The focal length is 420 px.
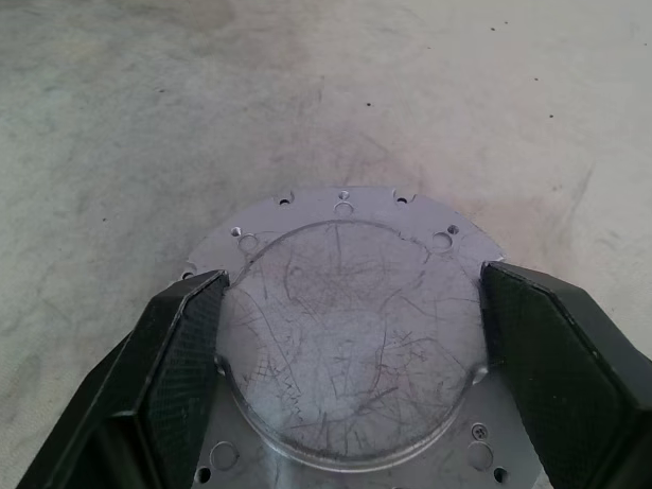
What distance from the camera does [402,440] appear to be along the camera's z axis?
82mm

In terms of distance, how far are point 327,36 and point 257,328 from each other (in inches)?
6.23

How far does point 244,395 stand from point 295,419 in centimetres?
1.2

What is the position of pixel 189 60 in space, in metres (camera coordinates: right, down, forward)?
(-0.062, -0.084, 0.190)

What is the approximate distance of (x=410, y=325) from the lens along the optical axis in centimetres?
9.5

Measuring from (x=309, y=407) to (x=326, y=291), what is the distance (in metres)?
0.027

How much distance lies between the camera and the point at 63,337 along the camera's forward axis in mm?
128

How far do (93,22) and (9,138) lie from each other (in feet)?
0.247

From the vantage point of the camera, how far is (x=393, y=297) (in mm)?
99

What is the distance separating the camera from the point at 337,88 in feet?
0.602

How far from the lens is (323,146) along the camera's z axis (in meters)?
0.168

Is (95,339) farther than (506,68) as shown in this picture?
No

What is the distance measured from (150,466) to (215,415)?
0.087 ft

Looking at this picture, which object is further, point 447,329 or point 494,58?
point 494,58

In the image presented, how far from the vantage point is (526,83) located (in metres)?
0.188

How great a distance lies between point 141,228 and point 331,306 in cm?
8.5

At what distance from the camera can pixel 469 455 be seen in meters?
0.082

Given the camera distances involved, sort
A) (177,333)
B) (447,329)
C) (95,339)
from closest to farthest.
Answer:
1. (177,333)
2. (447,329)
3. (95,339)

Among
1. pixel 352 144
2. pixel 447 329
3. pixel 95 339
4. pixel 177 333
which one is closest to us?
pixel 177 333

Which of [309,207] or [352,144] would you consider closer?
[309,207]

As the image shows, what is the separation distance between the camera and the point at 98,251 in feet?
0.467

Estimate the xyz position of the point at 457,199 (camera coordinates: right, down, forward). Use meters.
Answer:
(0.049, -0.016, 0.157)

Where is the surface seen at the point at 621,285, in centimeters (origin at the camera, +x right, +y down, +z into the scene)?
(9.9, 1.4, 14.1)
